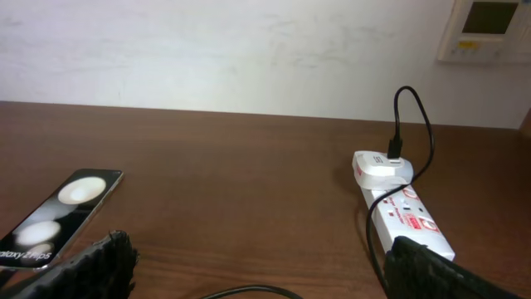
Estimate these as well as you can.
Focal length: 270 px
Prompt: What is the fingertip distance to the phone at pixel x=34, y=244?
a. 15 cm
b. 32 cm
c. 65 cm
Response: b.

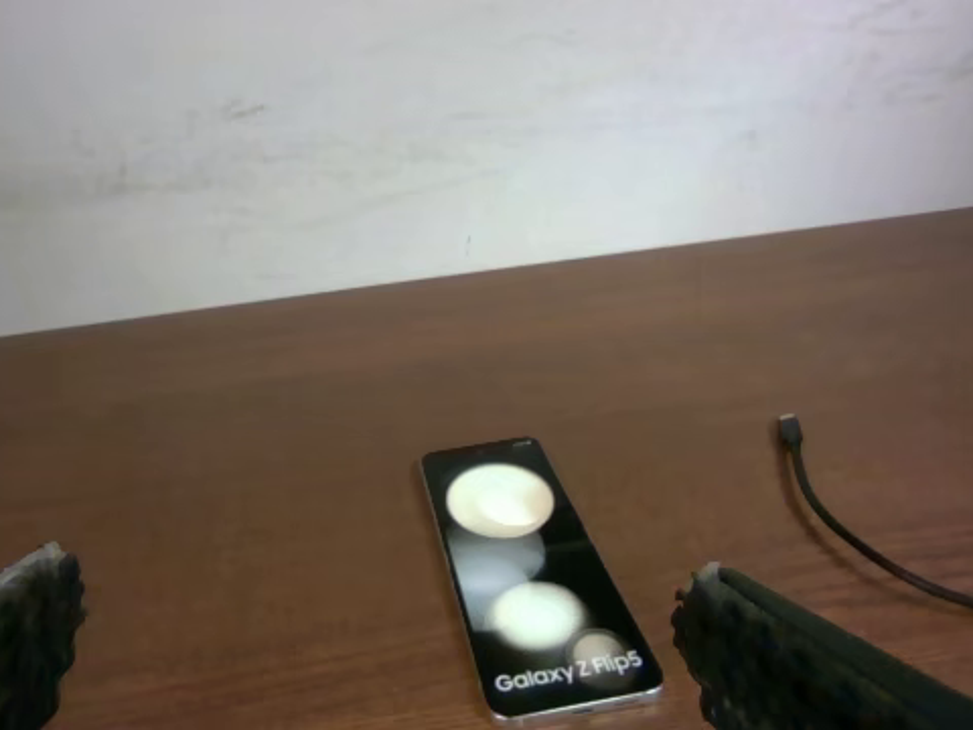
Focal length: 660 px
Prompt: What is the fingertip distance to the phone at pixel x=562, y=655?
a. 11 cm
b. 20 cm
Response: b.

